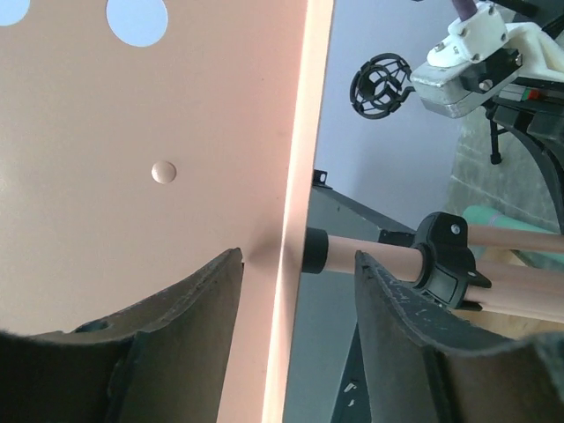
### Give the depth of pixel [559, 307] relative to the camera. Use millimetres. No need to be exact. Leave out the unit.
208

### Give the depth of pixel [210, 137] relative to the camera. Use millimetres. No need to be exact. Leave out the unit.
151

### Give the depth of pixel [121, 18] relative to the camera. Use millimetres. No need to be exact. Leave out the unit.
140

